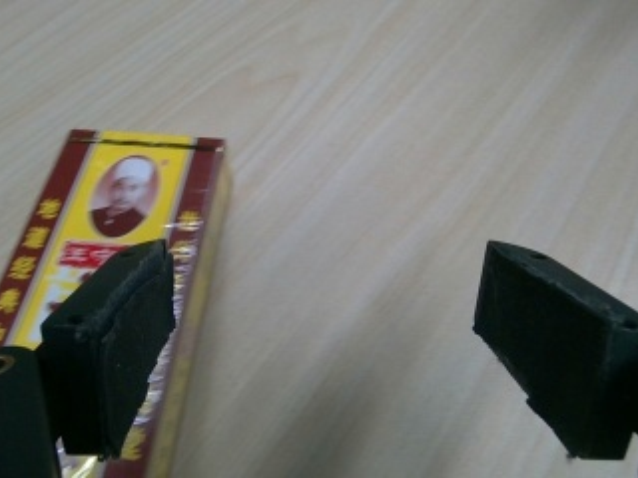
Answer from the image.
| line length the spot at x=609, y=182 to the box at x=126, y=214 | 18.3 centimetres. |
